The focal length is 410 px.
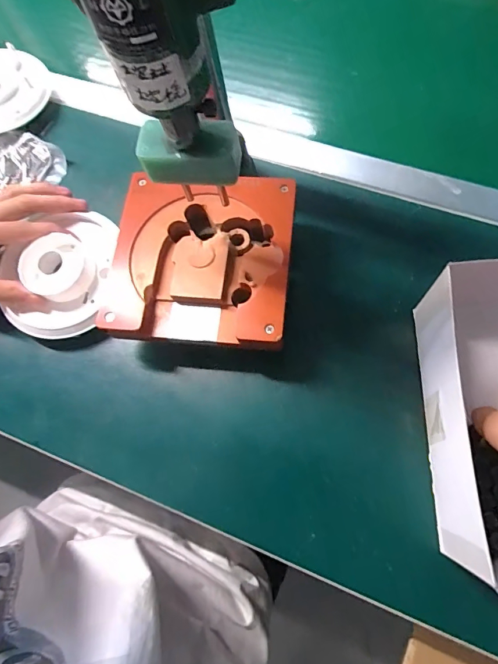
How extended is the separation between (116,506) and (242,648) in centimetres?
20.5

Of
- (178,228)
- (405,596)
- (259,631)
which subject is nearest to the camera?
(405,596)

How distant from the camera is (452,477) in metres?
0.314

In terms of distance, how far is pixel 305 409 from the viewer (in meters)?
0.356

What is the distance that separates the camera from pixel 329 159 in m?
0.426

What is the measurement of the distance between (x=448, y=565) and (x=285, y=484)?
0.439ft

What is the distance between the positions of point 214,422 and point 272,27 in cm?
58.2

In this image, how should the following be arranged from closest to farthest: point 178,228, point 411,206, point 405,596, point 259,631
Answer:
point 405,596 < point 178,228 < point 411,206 < point 259,631

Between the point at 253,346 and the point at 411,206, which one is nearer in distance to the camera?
the point at 253,346

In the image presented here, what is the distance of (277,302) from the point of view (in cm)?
32.2

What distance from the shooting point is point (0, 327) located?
422mm

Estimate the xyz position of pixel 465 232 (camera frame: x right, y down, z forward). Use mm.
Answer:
(211, -98, 379)

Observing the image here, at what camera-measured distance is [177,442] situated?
0.365 metres

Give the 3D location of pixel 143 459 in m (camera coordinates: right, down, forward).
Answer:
(-0.089, 0.108, 0.364)

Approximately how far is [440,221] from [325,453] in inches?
9.83

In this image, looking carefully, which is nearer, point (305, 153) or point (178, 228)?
point (178, 228)

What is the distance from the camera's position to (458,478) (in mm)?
312

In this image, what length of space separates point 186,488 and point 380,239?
29.0 cm

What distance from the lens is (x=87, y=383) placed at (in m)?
0.392

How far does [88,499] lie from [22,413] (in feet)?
0.579

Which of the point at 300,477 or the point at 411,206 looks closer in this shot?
the point at 300,477

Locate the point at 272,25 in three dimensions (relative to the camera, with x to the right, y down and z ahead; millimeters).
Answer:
(35, -456, 584)

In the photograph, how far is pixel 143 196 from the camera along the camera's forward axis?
36.7 cm
